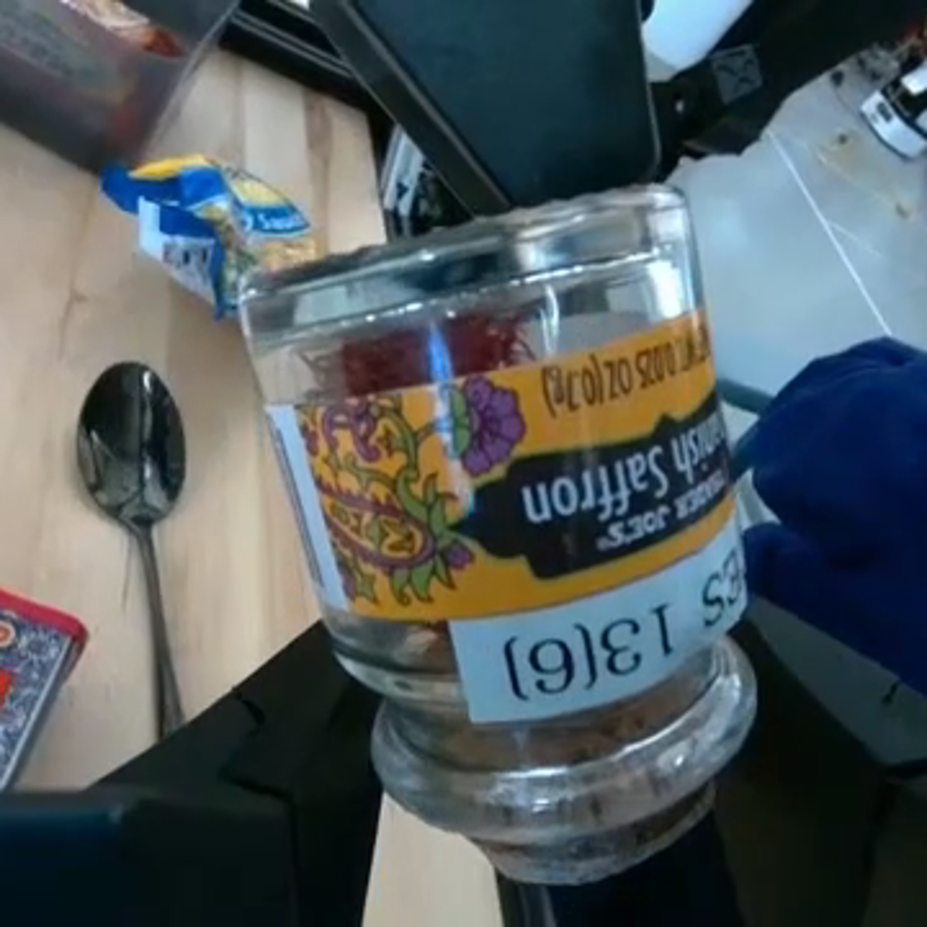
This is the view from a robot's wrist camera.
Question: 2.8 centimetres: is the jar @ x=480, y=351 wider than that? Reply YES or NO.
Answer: YES

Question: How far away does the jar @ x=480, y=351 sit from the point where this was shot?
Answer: About 0.062 metres from the camera.

